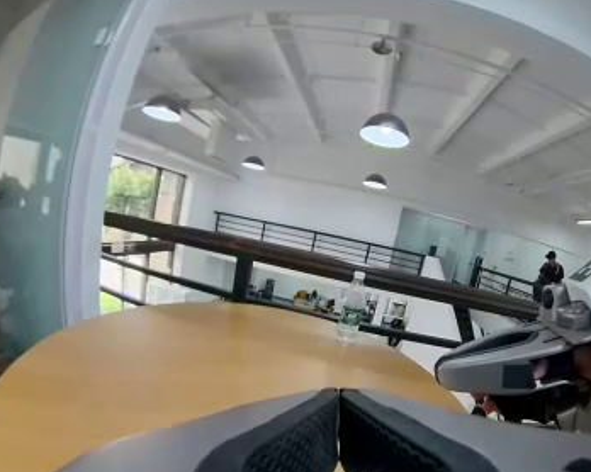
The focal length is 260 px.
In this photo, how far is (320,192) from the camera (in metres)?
6.324

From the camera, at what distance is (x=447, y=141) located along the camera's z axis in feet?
16.035

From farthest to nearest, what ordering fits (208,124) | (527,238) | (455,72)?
(527,238) > (208,124) > (455,72)

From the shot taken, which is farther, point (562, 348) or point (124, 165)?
point (124, 165)

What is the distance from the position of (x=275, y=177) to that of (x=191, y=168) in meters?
2.206

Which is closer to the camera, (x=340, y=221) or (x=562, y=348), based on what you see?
(x=562, y=348)

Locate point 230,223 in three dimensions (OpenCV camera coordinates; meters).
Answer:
(-1.749, -0.351, 6.893)

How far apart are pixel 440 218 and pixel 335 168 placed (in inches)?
115.57

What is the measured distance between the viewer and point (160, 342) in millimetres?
591

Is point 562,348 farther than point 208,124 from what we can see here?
No

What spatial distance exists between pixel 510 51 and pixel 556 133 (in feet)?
13.184

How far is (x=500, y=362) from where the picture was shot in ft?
0.450

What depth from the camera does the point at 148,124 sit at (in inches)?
173.76

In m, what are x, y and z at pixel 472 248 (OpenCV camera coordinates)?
(4.551, 0.254, 5.645)

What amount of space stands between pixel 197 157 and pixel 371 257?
15.945ft

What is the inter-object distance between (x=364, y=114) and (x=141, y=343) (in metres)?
5.509

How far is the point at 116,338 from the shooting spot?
55.6cm

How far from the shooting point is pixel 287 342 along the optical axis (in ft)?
2.348

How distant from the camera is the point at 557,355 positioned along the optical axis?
114mm

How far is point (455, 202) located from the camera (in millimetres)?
5615

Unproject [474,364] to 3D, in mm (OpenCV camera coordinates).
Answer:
(134, 97, 150)

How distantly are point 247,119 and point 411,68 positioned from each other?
12.095 ft

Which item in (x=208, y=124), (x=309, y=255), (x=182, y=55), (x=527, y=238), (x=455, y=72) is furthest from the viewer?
(x=527, y=238)
